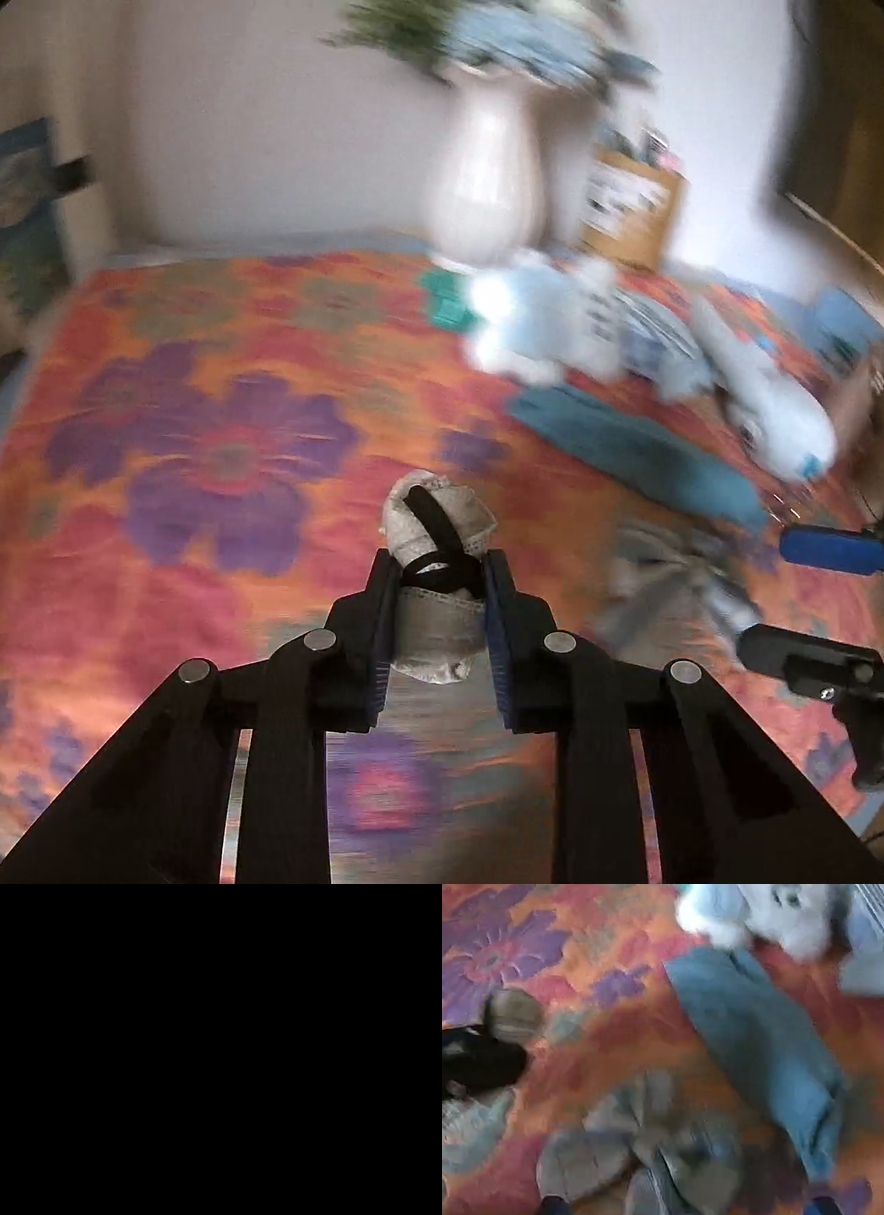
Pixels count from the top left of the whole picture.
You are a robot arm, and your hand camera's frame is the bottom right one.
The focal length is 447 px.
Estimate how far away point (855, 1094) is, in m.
0.164
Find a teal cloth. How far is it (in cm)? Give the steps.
Pixel: (761, 1040)
Opposite edges: (730, 1082), (812, 1022)
Size in pixels = √((812 - 730)² + (1082 - 1022)²) = 102 px
Actual size ≈ 4.0 cm
Distance from the camera = focal length × actual size / size in pixels = 447 × 4.0 / 102 = 17.5 cm
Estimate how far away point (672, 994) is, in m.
0.217
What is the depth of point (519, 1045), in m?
0.175
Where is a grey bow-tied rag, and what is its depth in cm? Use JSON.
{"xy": [658, 1176], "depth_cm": 14.0}
